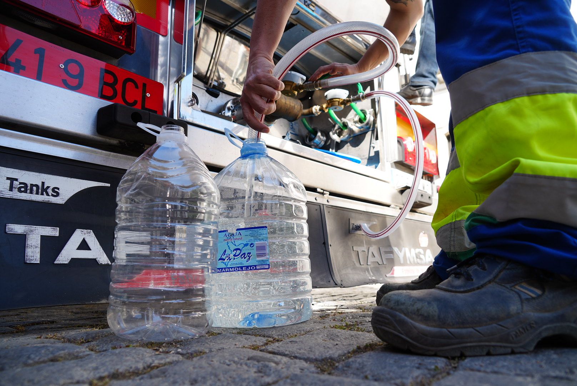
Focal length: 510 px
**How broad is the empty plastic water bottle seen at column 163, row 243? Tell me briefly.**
0.158 meters

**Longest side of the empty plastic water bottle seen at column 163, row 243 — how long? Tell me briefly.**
Around 0.338 meters long.

